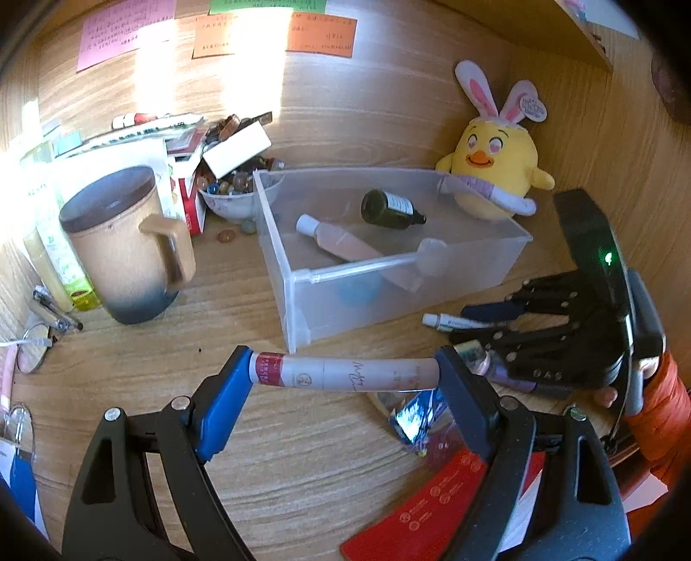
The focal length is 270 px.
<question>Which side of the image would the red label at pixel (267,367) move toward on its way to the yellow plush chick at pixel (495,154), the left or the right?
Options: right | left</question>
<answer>right</answer>
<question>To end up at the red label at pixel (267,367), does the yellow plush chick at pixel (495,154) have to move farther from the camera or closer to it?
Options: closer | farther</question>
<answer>closer</answer>
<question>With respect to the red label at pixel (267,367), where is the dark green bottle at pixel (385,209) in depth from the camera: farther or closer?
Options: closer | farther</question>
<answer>farther</answer>
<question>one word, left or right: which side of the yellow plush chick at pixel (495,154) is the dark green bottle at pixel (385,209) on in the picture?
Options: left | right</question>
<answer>left</answer>
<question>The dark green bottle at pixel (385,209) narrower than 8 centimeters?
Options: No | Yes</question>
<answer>Yes</answer>
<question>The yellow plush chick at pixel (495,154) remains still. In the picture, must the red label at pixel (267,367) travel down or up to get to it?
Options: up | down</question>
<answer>up</answer>
